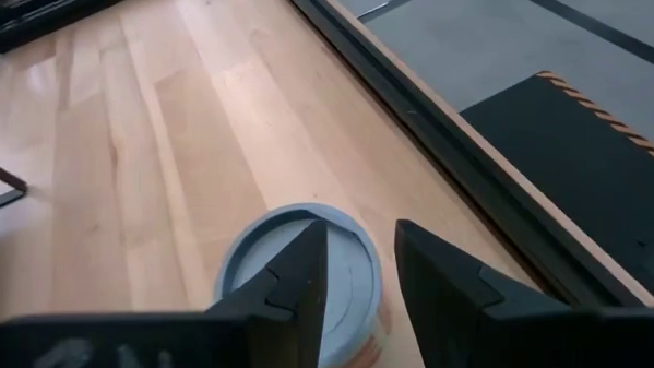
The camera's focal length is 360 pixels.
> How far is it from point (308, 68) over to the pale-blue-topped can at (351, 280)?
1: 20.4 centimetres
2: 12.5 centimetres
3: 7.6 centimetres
1: 20.4 centimetres
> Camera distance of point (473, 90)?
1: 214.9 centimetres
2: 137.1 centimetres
2: 137.1 centimetres
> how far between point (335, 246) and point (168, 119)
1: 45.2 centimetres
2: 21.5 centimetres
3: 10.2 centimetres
2: 21.5 centimetres
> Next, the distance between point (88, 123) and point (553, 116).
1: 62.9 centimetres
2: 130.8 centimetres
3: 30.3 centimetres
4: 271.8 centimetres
2: 130.8 centimetres
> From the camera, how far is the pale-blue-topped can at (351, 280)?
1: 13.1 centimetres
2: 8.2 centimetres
1: 13.1 centimetres
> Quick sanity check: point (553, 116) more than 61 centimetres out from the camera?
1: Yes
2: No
1: Yes
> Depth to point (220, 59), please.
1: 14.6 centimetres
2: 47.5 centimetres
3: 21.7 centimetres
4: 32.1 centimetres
4: 32.1 centimetres
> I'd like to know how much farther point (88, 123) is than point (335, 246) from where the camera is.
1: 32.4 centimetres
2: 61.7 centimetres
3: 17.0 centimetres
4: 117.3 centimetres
3: 17.0 centimetres
